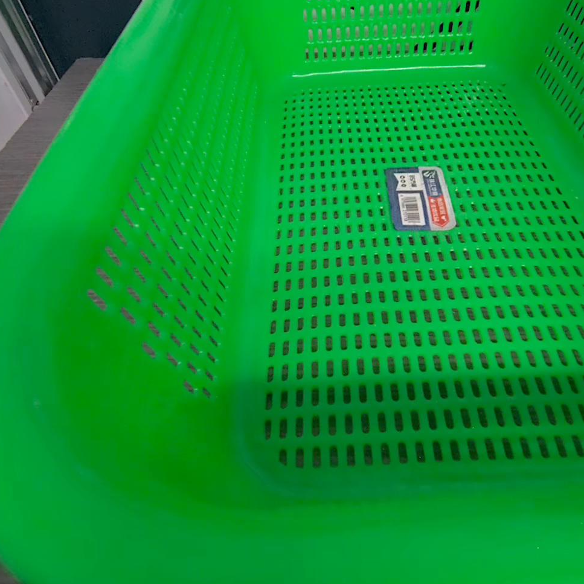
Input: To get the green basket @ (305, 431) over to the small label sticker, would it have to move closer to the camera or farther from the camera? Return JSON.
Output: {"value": "farther"}
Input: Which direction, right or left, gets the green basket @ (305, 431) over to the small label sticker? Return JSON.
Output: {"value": "right"}
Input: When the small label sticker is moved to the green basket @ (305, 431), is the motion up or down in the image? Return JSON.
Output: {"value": "down"}
